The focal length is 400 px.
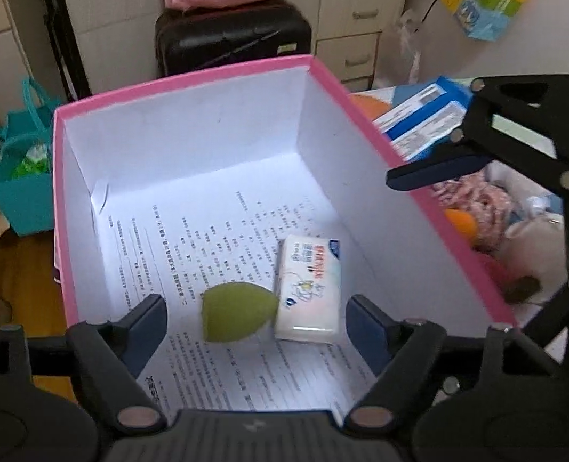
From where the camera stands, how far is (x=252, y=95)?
0.307 m

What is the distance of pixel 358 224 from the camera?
31.6cm

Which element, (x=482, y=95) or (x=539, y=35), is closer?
(x=482, y=95)

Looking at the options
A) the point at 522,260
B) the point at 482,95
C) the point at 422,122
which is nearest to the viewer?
the point at 482,95

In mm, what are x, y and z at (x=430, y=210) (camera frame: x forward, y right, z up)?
(229, 88, 11)

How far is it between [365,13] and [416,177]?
1.187 metres

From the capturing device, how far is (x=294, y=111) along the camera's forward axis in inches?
13.35

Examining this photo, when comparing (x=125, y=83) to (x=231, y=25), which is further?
(x=125, y=83)

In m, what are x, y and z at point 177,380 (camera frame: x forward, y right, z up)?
(0.253, -0.071, -0.103)

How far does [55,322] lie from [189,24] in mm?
829

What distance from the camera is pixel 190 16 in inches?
31.60

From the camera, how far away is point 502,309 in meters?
0.189

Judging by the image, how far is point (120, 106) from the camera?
263 millimetres

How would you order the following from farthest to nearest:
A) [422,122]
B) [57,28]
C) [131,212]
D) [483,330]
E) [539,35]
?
[57,28], [539,35], [422,122], [131,212], [483,330]

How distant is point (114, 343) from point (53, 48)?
123.3cm

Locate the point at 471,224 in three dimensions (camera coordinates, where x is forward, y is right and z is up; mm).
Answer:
(316, 161, 4)

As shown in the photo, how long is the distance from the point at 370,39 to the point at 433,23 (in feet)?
0.775

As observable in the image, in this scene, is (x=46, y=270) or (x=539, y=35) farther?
(x=46, y=270)

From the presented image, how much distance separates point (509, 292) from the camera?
258 mm

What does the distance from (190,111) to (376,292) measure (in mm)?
203

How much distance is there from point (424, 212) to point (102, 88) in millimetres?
1016

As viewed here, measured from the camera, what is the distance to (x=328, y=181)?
1.119 ft

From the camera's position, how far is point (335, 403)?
0.838 feet
